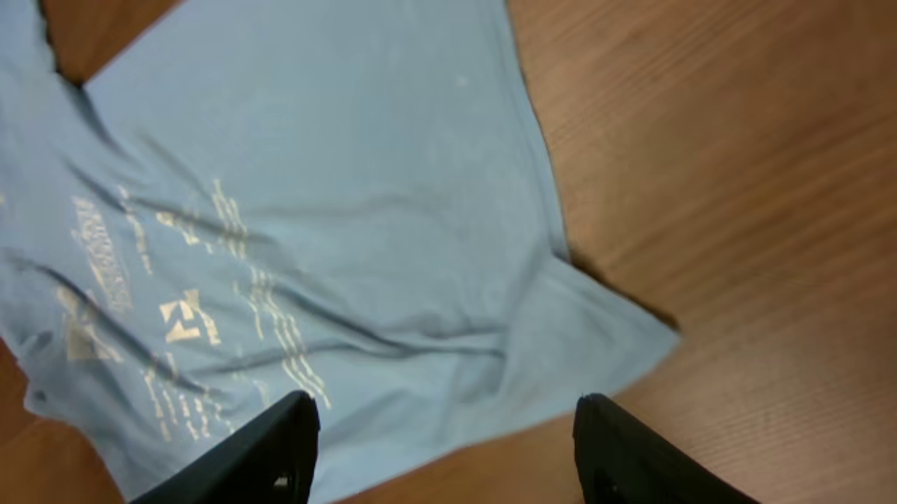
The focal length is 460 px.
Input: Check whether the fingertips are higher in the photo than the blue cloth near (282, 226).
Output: no
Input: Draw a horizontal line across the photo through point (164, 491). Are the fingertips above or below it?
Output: above
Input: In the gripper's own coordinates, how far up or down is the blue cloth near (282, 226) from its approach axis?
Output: down: 6.0 centimeters
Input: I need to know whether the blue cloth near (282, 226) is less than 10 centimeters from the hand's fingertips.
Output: no
